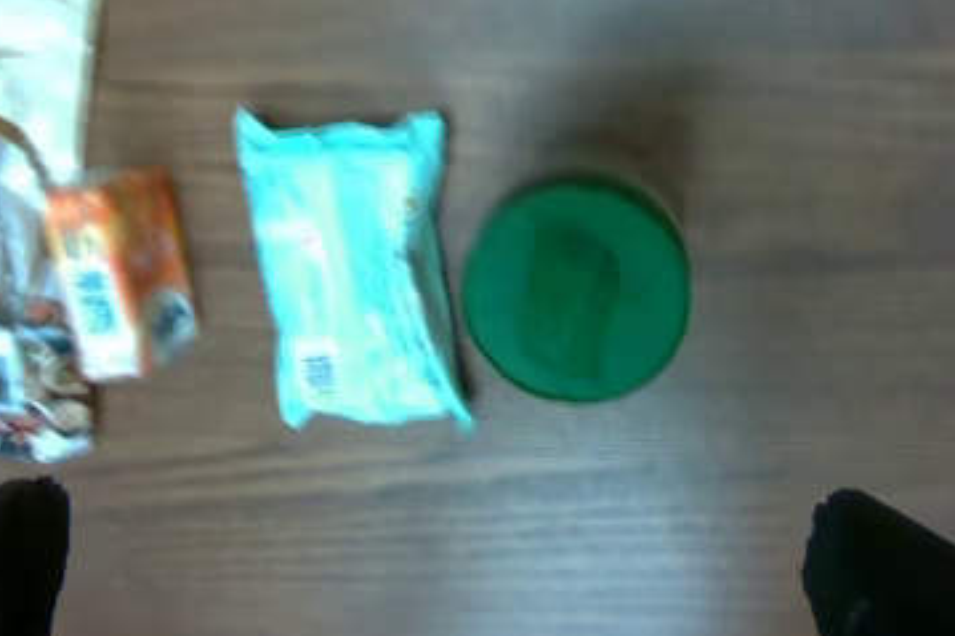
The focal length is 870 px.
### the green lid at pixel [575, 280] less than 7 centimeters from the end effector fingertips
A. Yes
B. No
B

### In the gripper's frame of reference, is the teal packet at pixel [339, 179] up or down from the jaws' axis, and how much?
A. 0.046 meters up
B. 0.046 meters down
B

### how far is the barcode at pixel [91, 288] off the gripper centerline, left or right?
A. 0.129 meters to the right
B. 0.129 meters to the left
B

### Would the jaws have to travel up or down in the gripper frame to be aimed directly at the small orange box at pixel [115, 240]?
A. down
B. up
A

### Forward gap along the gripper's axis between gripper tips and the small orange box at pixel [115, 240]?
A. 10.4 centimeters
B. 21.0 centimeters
B

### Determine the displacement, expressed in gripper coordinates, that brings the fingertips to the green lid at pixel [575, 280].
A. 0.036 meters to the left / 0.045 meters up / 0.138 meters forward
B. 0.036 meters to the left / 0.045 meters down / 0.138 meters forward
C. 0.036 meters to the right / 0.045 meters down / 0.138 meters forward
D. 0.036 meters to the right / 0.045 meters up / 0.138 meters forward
C

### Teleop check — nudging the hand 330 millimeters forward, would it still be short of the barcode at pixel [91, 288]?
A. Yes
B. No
B

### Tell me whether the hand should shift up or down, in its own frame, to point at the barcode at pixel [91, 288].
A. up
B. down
B

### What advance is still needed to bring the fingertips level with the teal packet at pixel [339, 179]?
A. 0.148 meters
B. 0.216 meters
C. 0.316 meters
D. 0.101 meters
B

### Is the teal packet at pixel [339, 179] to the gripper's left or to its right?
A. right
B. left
B

